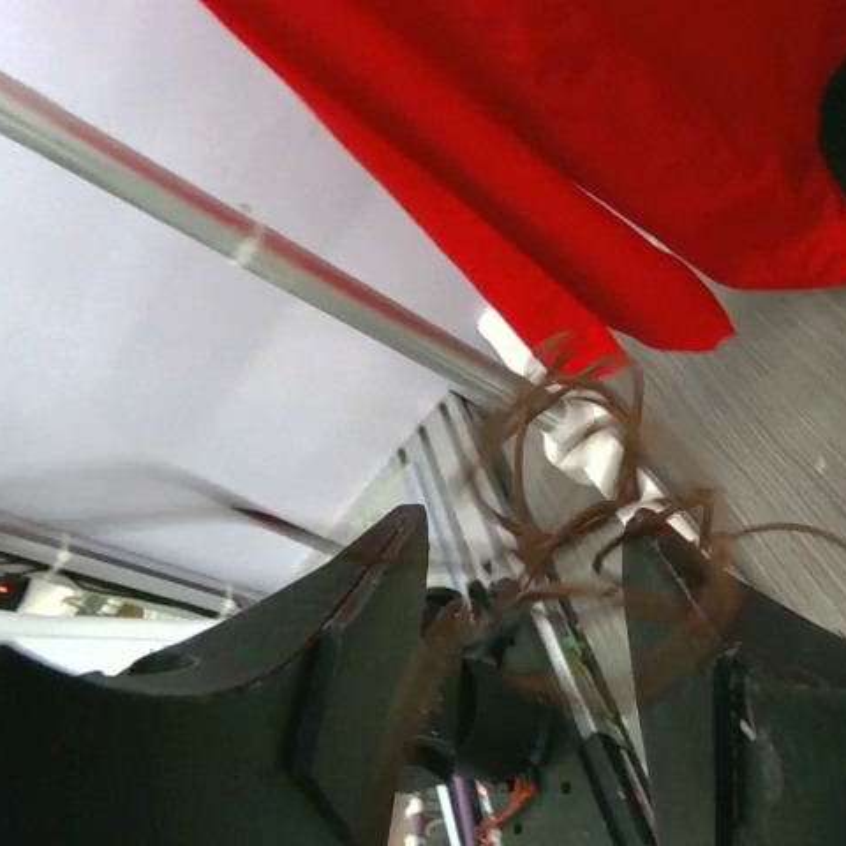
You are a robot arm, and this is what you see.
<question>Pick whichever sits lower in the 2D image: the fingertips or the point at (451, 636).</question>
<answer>the point at (451, 636)</answer>
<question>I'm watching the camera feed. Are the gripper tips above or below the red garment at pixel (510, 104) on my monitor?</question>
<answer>below</answer>
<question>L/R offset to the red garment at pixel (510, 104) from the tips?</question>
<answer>left 6 mm</answer>
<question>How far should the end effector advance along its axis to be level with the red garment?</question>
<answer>195 mm</answer>
